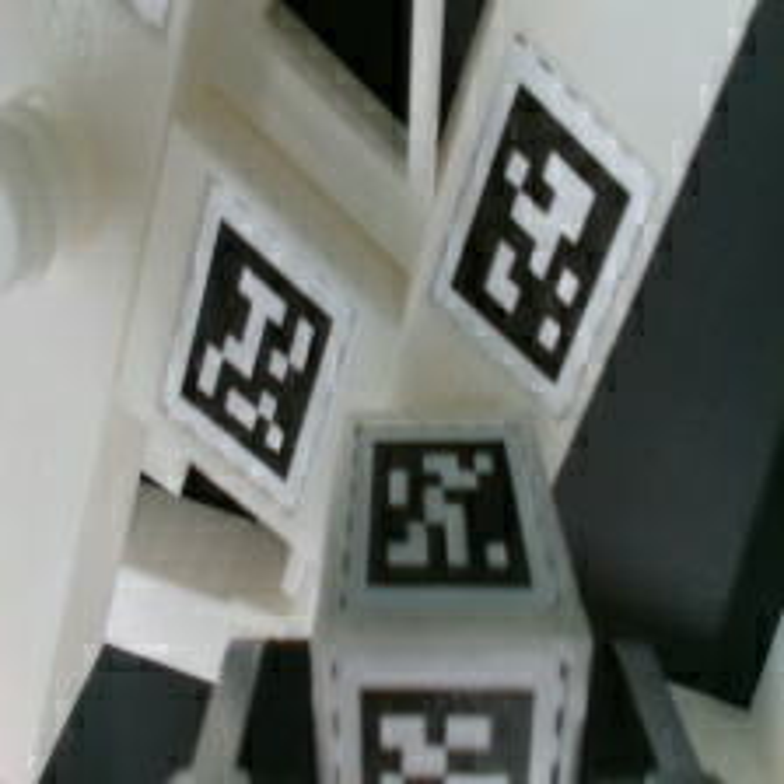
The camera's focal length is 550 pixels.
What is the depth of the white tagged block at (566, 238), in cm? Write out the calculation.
Actual span ≈ 2.7 cm
Opposite edges: (463, 202), (628, 260)
Apparent span = √((628 − 463)² + (260 − 202)²) = 175 px
Depth = focal length × actual span ÷ apparent span = 550 × 2.7 ÷ 175 = 8.5 cm
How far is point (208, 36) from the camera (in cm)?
9.0
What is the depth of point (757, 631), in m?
0.220
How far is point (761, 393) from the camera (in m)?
0.196
